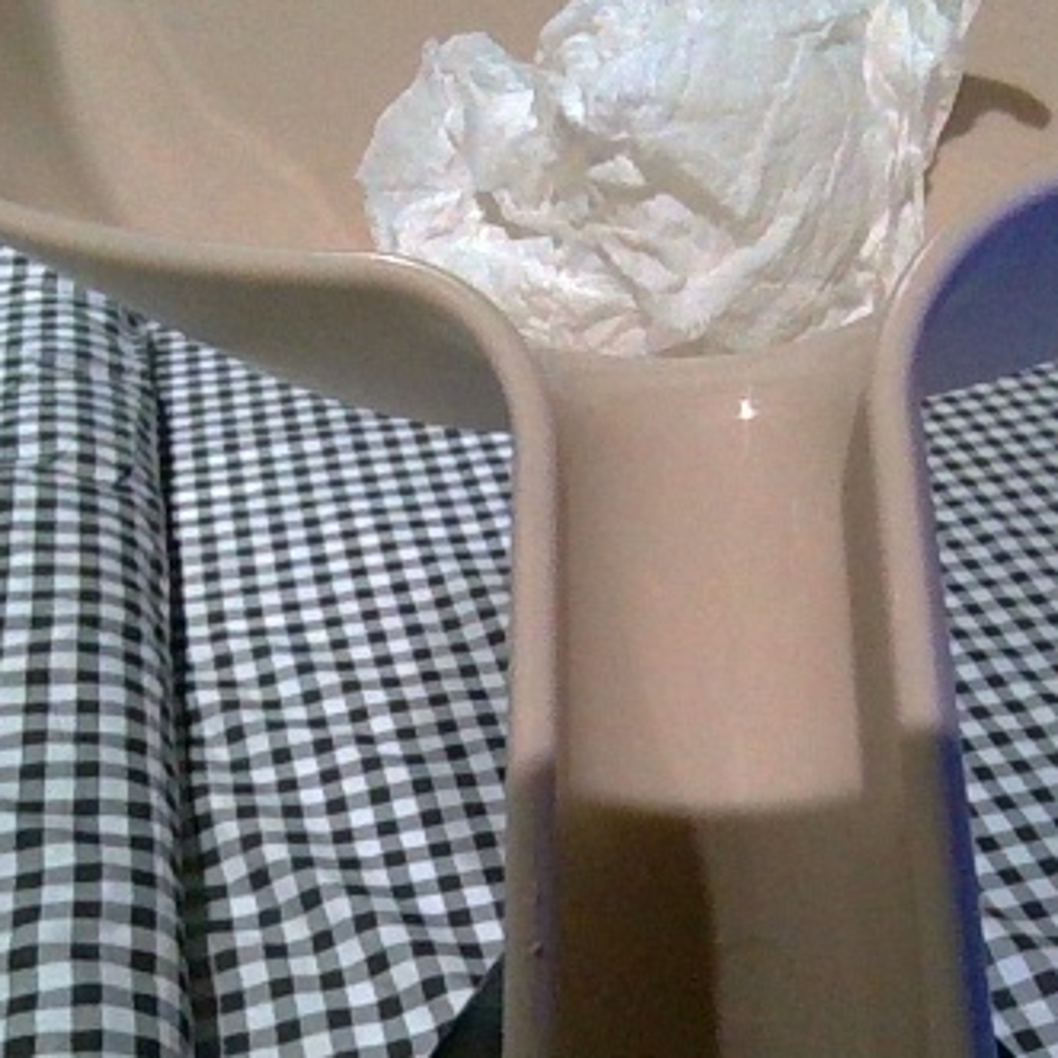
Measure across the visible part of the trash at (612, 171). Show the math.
True size ~ 7.6 cm
Edge pixels: (366, 205), (945, 127)
Size in the image = sqrt((945 - 366)**2 + (205 - 127)**2) = 584 px
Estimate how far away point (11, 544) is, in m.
0.645
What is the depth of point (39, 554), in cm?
64.0
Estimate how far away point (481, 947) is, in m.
0.558
